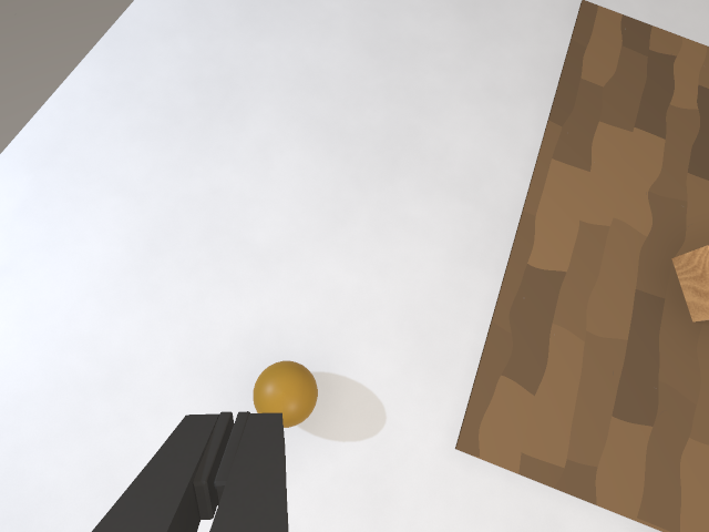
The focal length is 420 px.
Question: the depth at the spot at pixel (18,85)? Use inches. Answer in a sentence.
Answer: I'd estimate 49.8 in.

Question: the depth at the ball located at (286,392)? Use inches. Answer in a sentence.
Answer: I'd estimate 9.7 in.

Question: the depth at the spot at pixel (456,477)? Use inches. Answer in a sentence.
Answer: I'd estimate 10.9 in.

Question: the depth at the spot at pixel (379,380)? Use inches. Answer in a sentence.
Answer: I'd estimate 11.5 in.

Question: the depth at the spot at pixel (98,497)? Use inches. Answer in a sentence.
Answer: I'd estimate 10.1 in.

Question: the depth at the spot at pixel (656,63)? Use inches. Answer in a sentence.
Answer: I'd estimate 15.3 in.

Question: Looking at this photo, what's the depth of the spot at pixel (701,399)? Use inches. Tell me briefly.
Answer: 12.0 in or so.

